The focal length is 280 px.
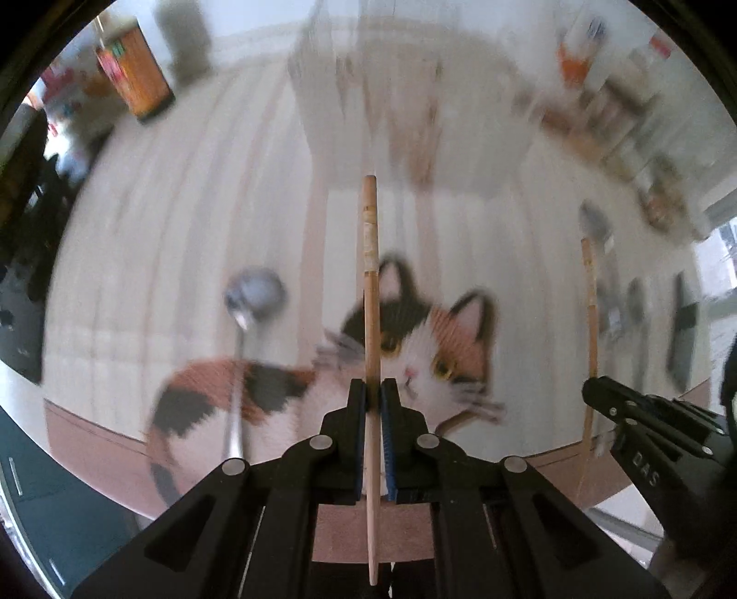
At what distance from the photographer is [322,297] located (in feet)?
0.576

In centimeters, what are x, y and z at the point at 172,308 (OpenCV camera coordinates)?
(-14.6, -0.2, 16.9)

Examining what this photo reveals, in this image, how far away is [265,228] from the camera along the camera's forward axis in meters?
0.184

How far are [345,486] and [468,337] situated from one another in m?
0.136

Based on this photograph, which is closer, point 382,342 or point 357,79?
point 382,342

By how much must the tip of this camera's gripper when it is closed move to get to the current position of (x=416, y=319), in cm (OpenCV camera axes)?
(2.8, -3.0, 4.4)

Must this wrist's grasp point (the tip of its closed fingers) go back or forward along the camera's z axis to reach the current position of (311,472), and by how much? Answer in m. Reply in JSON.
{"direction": "back", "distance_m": 0.069}

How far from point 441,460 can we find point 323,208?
174 millimetres

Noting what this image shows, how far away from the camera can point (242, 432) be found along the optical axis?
0.155 metres

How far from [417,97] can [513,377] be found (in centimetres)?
26.1

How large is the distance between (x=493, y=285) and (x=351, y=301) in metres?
0.098

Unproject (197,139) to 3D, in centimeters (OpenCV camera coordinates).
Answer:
(-17.2, -17.1, 20.1)

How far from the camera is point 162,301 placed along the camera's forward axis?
0.170m

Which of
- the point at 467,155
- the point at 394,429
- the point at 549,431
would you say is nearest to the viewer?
the point at 394,429

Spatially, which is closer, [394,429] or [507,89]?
[394,429]

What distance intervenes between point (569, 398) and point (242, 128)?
1.193 feet

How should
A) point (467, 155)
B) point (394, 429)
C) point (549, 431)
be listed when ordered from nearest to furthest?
point (394, 429), point (549, 431), point (467, 155)

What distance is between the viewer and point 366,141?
0.202 metres

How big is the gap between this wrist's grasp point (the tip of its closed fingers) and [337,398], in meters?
0.042

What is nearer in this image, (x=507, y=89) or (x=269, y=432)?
(x=269, y=432)

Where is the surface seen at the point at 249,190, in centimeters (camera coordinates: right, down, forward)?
(-9.4, -9.4, 19.0)

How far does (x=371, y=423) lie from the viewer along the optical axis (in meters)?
0.110

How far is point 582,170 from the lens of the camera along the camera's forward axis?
21.4 centimetres

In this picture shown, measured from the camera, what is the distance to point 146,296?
17.0 centimetres

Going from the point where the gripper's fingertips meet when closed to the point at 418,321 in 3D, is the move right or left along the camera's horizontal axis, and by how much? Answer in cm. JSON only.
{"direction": "right", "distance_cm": 3.0}

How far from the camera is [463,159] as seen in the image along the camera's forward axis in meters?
0.203
